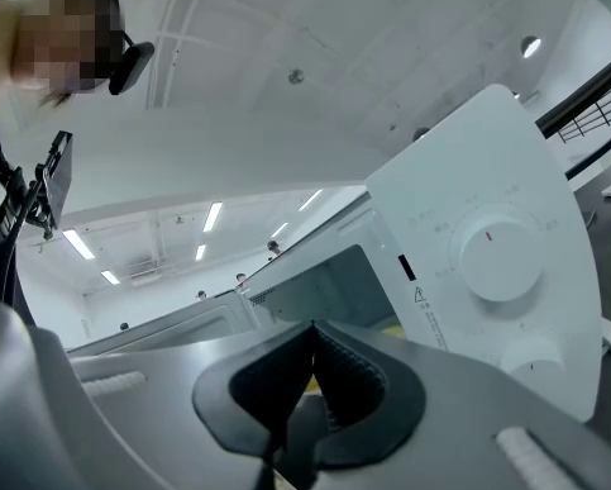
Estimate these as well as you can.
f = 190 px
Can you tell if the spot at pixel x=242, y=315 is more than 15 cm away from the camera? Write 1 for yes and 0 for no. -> 1
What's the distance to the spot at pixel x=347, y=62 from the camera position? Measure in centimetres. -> about 211.6 cm
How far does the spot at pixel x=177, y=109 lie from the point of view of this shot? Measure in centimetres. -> about 180.4 cm
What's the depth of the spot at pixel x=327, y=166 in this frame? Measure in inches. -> about 123.0 in
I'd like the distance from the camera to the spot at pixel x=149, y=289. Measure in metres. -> about 4.760 m
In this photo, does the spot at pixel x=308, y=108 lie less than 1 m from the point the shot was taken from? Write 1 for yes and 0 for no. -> 0
